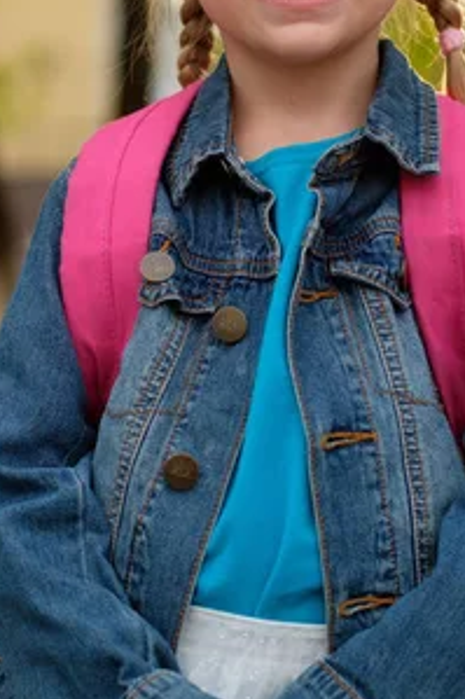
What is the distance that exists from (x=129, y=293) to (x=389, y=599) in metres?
0.46

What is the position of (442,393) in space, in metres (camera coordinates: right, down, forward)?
(0.24, 0.05, 2.14)

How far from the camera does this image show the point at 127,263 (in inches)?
85.8

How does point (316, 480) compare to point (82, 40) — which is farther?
point (82, 40)

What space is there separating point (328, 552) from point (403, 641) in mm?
134

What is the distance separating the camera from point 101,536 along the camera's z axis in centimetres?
211

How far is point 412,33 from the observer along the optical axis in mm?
2534

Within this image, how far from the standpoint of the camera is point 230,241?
218cm

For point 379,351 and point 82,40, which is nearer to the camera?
point 379,351

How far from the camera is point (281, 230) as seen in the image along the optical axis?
2179 millimetres

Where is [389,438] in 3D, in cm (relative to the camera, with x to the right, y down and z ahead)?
(17, 10, 208)

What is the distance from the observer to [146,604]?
2088 millimetres

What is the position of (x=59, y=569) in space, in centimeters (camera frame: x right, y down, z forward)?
(-19, 24, 205)

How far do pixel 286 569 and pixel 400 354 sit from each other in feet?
0.90

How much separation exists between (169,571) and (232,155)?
49 centimetres

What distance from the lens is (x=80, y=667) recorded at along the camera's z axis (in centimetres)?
201

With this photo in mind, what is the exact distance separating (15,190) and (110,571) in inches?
782

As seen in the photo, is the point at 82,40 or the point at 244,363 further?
the point at 82,40

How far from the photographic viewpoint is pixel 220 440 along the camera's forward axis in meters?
2.09

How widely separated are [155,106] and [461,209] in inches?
16.7

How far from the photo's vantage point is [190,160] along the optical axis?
87.4 inches
